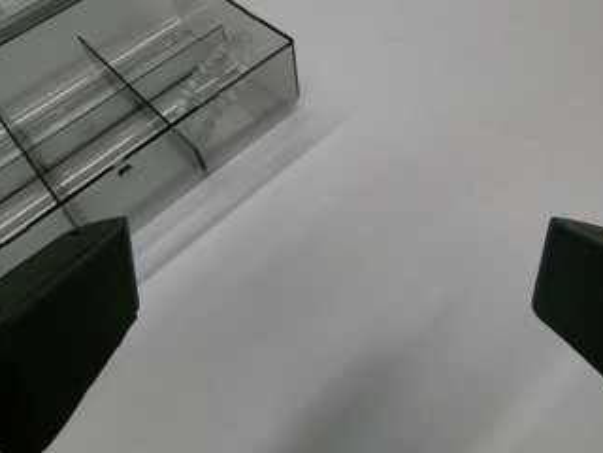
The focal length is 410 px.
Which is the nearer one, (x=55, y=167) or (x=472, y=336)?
(x=472, y=336)

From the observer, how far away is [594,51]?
22.0 centimetres

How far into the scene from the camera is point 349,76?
0.748 ft

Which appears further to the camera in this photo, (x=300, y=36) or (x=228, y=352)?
(x=300, y=36)

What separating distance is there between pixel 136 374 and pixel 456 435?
123 mm

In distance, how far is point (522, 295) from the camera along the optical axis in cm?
16.2

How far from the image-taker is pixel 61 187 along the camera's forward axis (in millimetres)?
200

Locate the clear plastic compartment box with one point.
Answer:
[85, 133]

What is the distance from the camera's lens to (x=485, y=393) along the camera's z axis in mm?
147

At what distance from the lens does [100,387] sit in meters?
0.16

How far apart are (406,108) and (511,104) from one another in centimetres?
5.3

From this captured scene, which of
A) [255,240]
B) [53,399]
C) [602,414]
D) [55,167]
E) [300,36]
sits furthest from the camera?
[300,36]

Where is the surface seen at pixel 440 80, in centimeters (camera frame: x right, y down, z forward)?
(7.5, -7.9, 22.0)

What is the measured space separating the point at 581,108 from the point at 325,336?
17.1cm

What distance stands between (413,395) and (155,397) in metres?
0.10

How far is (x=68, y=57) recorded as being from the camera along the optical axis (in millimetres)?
243

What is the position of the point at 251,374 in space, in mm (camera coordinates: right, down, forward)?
(-19, 57, 158)

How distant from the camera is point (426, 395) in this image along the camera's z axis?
148 mm
